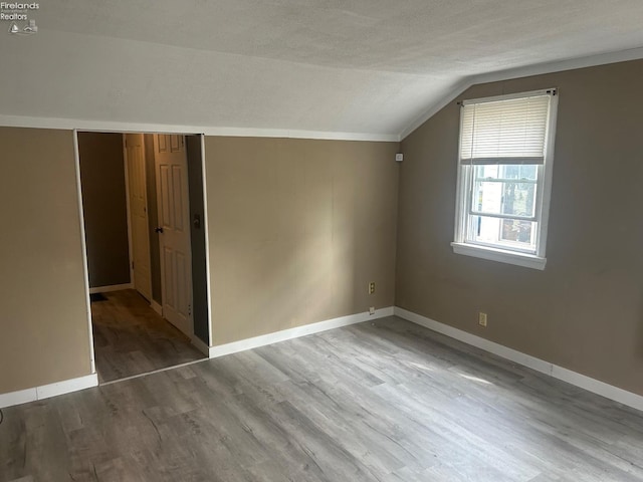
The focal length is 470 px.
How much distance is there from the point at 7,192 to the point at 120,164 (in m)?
2.88

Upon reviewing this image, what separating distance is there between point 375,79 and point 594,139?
1.64 meters

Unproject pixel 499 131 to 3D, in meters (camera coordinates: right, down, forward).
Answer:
(1.46, -0.90, 3.85)

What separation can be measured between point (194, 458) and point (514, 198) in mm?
3023

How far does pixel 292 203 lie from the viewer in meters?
4.31

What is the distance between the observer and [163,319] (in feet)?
16.2

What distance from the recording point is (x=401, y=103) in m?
4.21

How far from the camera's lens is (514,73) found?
12.0 ft

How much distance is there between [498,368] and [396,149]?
92.3 inches

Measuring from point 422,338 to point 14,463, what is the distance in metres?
3.26

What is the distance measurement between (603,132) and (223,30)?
8.50 feet

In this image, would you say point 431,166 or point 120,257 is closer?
point 431,166

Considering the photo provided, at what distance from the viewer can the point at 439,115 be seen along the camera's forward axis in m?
4.38

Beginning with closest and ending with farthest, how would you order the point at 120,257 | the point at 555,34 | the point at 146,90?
the point at 555,34 < the point at 146,90 < the point at 120,257

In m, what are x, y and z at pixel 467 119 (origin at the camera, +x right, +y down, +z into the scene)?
(1.28, -1.06, 4.11)

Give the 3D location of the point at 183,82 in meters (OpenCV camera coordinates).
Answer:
(-0.92, -1.05, 3.12)

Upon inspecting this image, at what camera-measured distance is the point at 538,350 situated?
3.75 m

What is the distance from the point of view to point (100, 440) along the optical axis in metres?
2.83

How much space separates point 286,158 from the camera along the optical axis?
4203mm

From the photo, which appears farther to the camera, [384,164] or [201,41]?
[384,164]

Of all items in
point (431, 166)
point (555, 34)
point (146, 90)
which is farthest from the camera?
point (431, 166)

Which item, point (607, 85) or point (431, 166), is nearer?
point (607, 85)

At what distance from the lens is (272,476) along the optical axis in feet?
8.23
